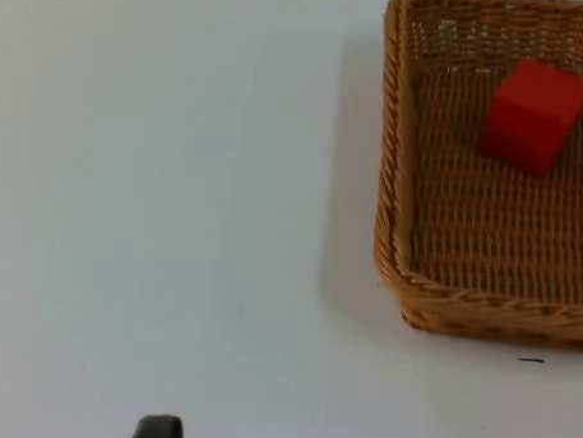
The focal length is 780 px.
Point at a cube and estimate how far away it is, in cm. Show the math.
Location: (533, 115)
Edge pixels: (511, 163), (556, 66)
Apparent size = √((556 − 511)² + (163 − 66)²) = 107 px
Real size ≈ 6.7 cm
Depth = focal length × real size / apparent size = 780 × 6.7 / 107 = 48.8 cm
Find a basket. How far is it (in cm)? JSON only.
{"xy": [387, 201], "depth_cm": 44.4}
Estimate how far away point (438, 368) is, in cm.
45.0
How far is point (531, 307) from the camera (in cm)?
40.0
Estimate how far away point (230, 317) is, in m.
0.47
